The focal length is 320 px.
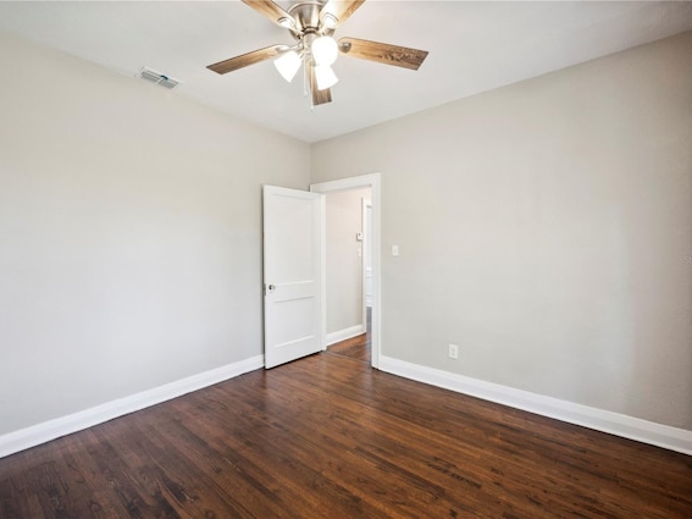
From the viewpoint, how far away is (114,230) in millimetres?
2520

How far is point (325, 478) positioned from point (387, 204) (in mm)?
2550

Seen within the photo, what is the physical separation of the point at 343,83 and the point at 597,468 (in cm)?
324

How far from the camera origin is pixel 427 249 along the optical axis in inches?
128

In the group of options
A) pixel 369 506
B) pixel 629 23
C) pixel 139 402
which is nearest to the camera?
pixel 369 506

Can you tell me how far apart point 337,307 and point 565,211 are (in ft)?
9.77

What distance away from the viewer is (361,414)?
2622 millimetres

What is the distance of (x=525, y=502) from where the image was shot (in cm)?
173

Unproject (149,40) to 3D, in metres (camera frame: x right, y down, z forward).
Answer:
(-1.34, -1.49, 2.15)

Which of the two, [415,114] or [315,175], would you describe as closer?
[415,114]

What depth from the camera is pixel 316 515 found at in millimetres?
1620

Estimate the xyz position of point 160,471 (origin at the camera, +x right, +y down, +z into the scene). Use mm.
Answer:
(-1133, 1293, 1929)

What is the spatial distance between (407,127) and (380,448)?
115 inches

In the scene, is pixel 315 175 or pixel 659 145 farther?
pixel 315 175

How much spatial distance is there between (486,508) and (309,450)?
1.07m

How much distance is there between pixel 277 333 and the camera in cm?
369

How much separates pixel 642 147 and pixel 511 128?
2.87ft

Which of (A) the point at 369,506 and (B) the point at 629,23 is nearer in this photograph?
(A) the point at 369,506

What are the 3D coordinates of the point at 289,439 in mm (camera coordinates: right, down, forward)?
(-401, 1272, 2272)

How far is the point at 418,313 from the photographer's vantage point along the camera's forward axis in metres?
3.33

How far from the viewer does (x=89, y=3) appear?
5.98 feet

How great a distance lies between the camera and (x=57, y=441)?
2.20 m

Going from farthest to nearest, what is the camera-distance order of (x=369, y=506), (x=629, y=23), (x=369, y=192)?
(x=369, y=192)
(x=629, y=23)
(x=369, y=506)
